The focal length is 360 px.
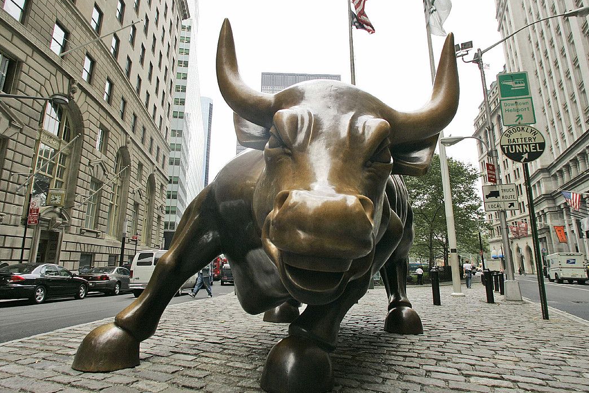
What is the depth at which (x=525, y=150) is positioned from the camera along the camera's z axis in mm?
7262

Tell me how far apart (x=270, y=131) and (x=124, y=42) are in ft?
101

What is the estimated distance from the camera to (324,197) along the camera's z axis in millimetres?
1606

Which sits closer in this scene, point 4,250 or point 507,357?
point 507,357

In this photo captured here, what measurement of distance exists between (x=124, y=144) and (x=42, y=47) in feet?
34.7

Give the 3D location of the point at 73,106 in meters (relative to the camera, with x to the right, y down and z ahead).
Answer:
(-12.93, -5.27, 20.60)

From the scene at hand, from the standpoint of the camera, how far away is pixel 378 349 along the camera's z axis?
369 cm

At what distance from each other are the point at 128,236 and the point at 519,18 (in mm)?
65823

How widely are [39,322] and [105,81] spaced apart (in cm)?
2207

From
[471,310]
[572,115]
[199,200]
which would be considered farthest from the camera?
[572,115]

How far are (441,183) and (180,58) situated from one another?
1892 inches

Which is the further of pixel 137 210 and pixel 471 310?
pixel 137 210

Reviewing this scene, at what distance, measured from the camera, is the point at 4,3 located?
15.5 metres

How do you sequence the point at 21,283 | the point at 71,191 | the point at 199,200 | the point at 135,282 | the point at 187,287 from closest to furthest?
the point at 199,200
the point at 21,283
the point at 135,282
the point at 187,287
the point at 71,191

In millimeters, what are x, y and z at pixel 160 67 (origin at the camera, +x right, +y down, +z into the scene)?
(-14221, -13731, 37406)

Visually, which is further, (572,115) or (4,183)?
(572,115)

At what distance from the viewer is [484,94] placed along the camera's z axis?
16612 mm

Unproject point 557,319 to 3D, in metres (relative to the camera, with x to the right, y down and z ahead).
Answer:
(4.89, 2.28, 6.97)

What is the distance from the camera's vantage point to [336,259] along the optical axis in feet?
5.32

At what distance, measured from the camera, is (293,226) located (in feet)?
5.10

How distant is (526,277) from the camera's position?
44594 mm

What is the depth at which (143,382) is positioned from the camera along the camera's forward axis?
239 cm

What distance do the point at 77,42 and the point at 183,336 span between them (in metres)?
22.8
